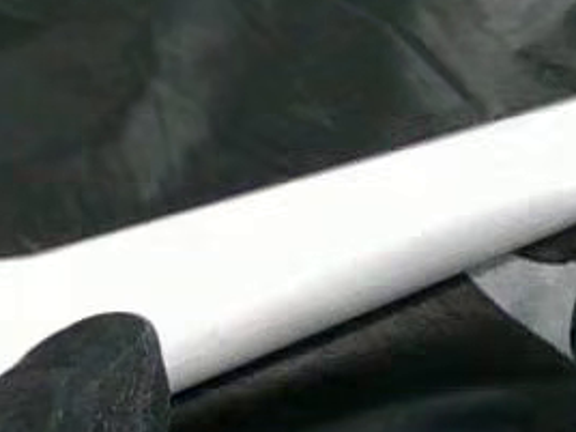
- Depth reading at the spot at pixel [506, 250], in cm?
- 28.1 cm
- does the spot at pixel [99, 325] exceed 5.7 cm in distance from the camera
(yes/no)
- Yes
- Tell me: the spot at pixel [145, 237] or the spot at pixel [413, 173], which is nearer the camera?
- The spot at pixel [145, 237]
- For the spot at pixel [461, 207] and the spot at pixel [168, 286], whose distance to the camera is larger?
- The spot at pixel [461, 207]
